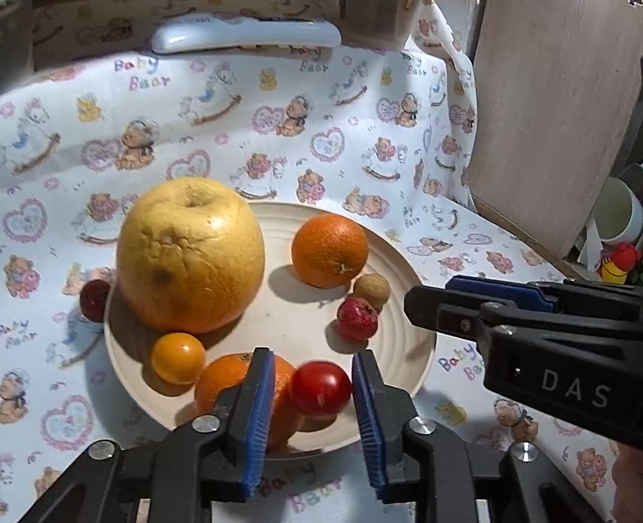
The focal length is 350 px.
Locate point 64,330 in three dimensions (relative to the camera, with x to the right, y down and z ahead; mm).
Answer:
(-171, 45, 183)

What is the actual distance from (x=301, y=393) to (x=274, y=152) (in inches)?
8.85

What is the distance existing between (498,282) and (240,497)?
145 millimetres

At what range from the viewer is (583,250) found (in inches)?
12.50

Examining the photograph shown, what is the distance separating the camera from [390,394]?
93 millimetres

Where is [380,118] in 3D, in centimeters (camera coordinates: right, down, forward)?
(6.0, -14.2, 32.5)

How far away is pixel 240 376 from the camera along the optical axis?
0.423 ft

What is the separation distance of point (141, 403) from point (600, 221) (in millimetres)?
451

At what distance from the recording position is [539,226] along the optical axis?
1.156ft

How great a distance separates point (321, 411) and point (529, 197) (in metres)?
0.364

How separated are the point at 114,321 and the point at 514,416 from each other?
9.71 inches

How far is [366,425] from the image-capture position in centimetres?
8.4

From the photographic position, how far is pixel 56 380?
156 mm

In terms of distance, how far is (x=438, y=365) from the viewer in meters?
0.206

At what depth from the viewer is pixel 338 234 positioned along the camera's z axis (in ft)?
0.700

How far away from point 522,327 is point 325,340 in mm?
127

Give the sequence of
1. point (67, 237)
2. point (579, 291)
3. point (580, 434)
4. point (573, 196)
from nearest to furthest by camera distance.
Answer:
point (579, 291) < point (580, 434) < point (67, 237) < point (573, 196)

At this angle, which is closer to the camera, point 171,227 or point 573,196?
point 171,227

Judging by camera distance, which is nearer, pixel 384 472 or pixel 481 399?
pixel 384 472

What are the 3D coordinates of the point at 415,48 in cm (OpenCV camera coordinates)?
(11.6, -25.8, 35.7)

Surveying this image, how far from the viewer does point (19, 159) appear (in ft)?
0.501

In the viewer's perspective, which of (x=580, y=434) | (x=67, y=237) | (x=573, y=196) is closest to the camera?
(x=580, y=434)
